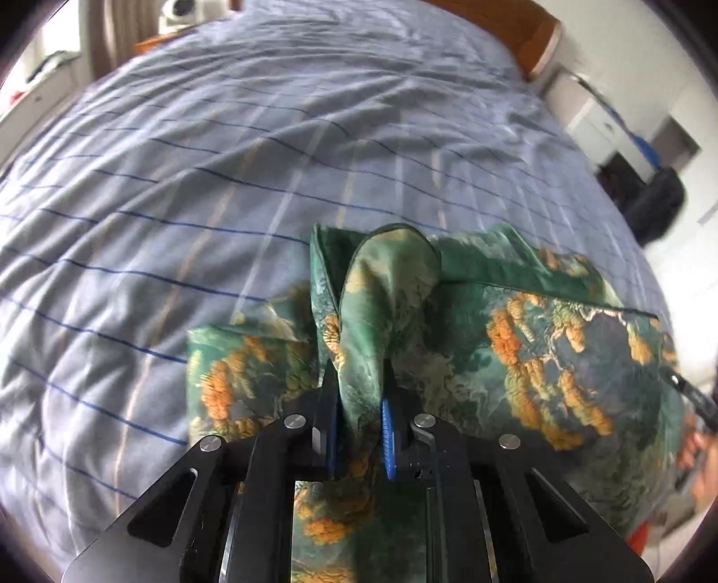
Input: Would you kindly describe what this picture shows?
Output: A dark two-jawed gripper is holding a fold of shiny green cloth with orange floral patterns, which lies on a wrinkled bluish-grey sheet with a grid of lines.
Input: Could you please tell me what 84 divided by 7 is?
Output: 84 divided by 7 is 12.
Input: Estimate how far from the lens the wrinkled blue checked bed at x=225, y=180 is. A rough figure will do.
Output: Approx. 21 cm.
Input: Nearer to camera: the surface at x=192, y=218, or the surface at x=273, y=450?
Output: The surface at x=273, y=450.
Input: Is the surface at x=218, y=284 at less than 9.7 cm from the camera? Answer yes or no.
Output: No.
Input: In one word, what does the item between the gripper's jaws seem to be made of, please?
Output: Fabric
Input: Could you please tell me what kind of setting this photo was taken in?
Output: It appears to be a bedroom, with the camera looking across a bed.
